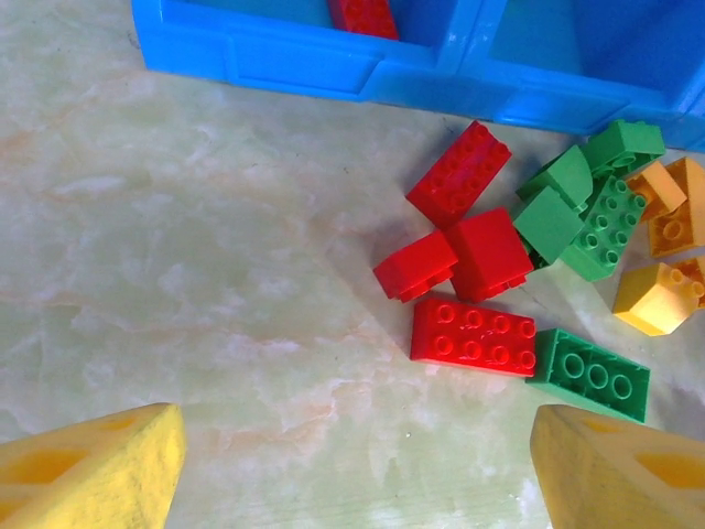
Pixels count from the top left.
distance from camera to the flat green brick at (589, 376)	243 mm
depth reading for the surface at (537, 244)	236 mm
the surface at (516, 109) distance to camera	253 mm
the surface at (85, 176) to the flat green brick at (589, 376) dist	290 mm
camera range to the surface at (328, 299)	230 mm
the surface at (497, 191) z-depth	278 mm
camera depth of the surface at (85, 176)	214 mm
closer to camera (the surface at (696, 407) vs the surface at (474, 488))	the surface at (474, 488)
